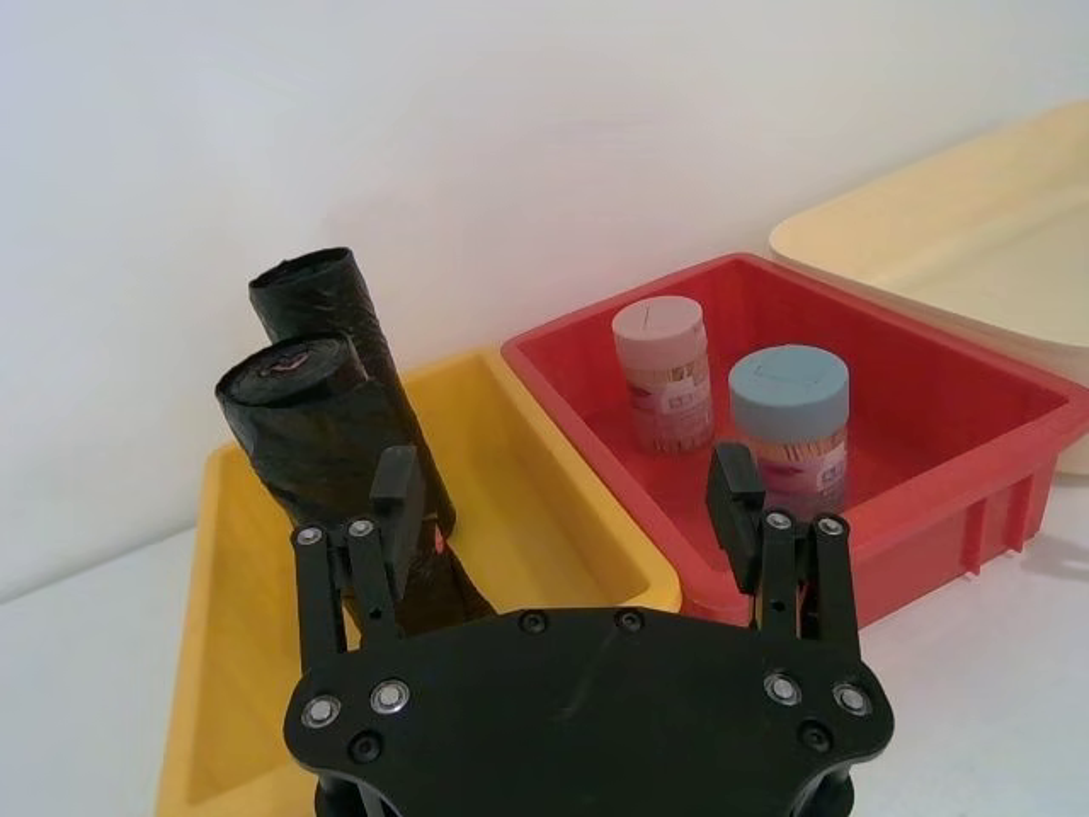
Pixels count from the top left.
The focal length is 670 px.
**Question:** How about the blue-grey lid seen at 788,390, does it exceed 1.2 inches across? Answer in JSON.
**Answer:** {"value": true}

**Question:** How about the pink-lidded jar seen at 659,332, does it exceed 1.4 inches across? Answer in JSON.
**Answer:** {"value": true}

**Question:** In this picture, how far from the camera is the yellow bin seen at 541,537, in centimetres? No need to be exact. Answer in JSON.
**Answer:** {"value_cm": 37}

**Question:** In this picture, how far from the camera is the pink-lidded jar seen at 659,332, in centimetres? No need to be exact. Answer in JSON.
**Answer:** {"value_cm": 36}

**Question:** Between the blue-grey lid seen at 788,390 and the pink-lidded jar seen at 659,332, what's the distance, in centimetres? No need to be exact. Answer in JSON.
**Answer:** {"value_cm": 9}

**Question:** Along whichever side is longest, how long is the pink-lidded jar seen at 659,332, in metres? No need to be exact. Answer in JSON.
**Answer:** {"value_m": 0.09}

